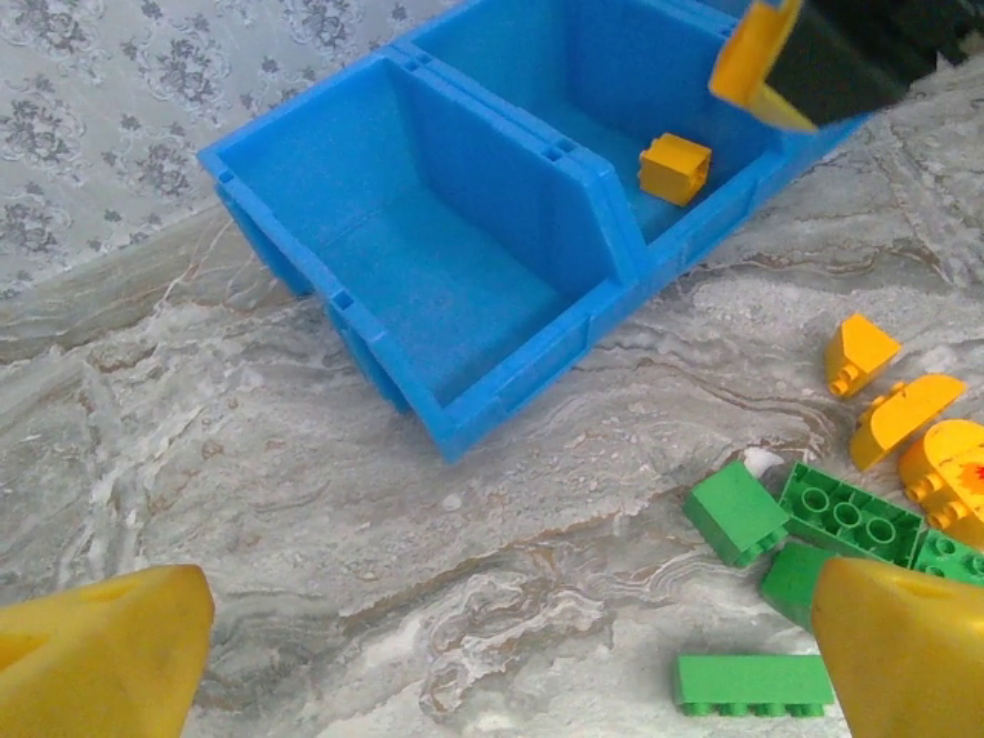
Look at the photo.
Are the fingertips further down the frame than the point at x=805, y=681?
No.
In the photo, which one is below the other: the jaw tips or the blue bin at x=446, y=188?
In the photo, the jaw tips are below the blue bin at x=446, y=188.
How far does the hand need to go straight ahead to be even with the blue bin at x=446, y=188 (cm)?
40.7 centimeters.
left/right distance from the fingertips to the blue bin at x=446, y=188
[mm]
About 47 millimeters to the left, I think.
